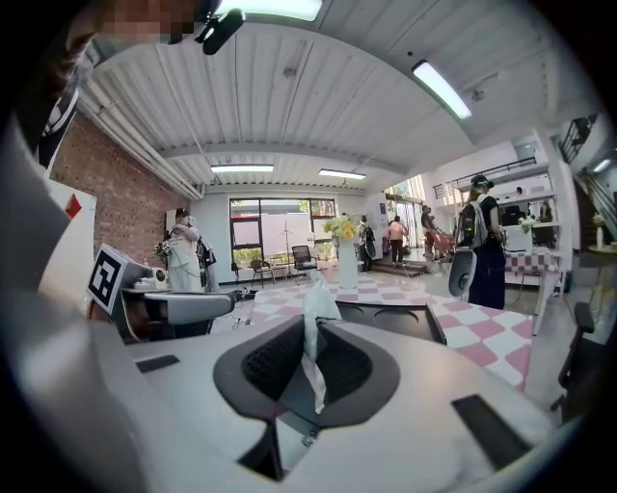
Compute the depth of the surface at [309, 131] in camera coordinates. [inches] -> It's 85.8 inches away.
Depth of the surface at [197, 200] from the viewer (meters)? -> I'd estimate 3.671 meters.
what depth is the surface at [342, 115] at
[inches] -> It's about 70.6 inches away.
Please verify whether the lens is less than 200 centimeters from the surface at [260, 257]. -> No
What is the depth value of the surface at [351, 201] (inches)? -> Depth: 194.3 inches.
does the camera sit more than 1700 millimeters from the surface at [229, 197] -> Yes
